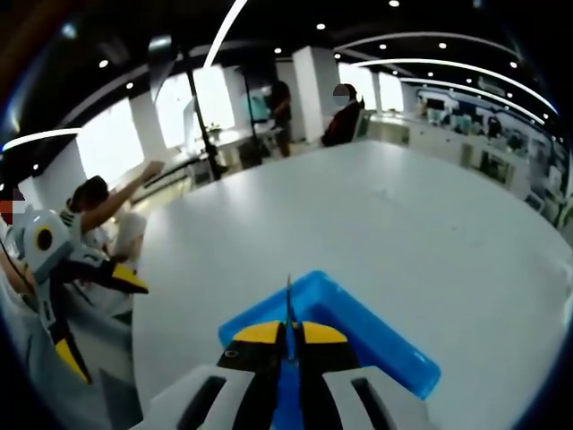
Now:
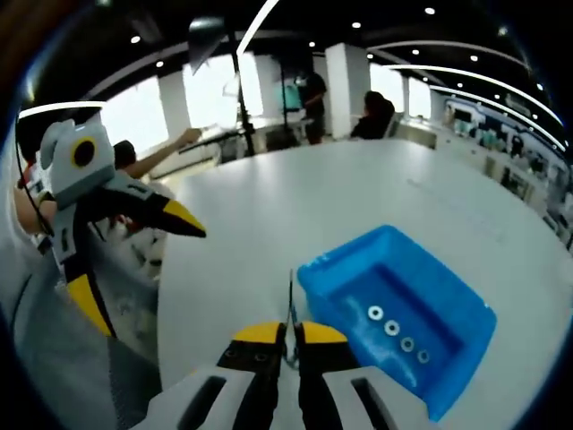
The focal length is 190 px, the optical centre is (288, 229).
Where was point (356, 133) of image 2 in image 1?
[326, 138]
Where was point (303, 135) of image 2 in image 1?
[273, 144]
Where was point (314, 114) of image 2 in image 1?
[282, 122]
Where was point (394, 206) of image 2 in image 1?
[348, 229]
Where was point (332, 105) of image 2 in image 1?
[303, 108]
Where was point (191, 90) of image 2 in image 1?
[162, 109]
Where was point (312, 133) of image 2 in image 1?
[282, 142]
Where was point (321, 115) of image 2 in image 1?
[289, 122]
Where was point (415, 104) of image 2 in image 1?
[387, 98]
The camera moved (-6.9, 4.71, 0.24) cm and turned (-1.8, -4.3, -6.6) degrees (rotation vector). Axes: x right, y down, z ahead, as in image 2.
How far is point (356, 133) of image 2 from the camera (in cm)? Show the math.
In image 1: (326, 138)
Lens distortion: too large to triangulate
Estimated depth ≈ 147.8 cm
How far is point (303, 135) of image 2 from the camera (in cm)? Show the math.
In image 1: (273, 144)
Lens distortion: too large to triangulate
Estimated depth ≈ 212.4 cm
